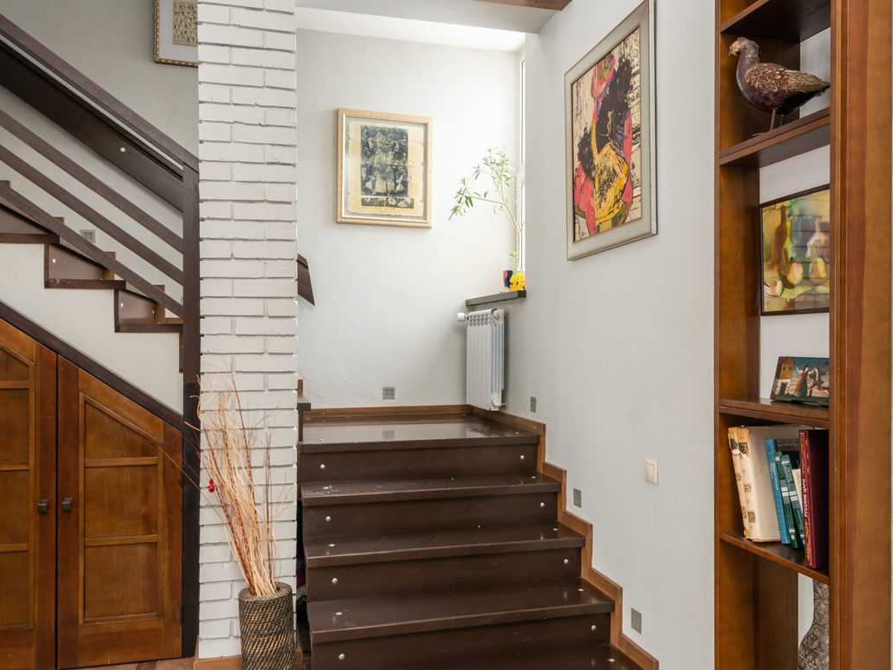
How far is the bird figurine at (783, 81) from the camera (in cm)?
154.4
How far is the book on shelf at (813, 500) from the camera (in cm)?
142.3
